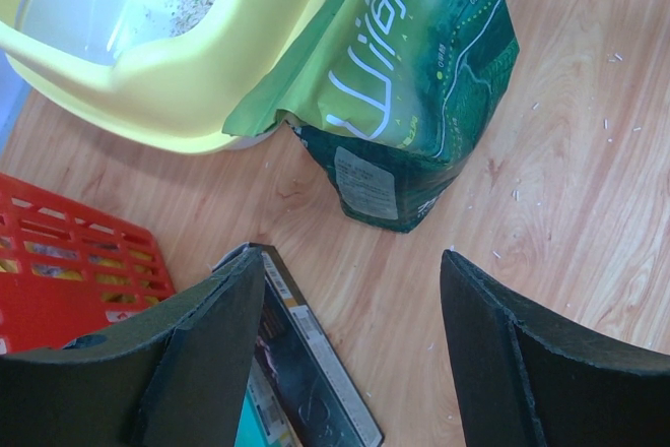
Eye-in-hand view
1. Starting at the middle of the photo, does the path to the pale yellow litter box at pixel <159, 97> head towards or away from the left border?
Towards
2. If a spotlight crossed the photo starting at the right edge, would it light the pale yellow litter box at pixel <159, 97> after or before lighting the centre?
After
